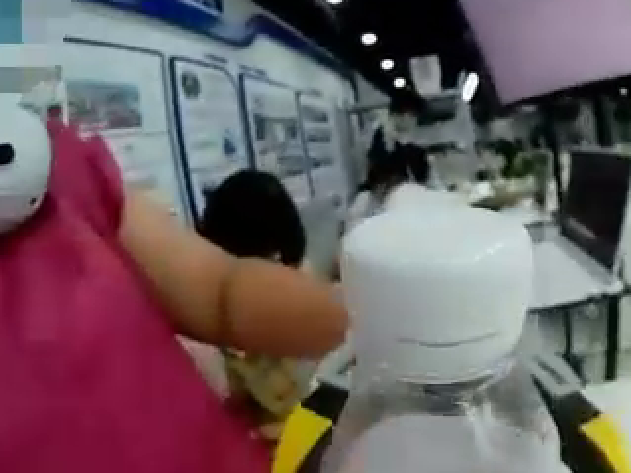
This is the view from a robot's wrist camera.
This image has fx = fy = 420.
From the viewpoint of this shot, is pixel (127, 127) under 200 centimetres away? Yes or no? Yes.
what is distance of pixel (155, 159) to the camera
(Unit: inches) 70.4 inches.
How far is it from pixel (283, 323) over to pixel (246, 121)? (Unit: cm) 250.1 centimetres.
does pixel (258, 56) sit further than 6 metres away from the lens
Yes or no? No.
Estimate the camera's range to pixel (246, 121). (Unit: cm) 268.9 centimetres.
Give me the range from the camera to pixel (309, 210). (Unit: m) 3.605 metres.
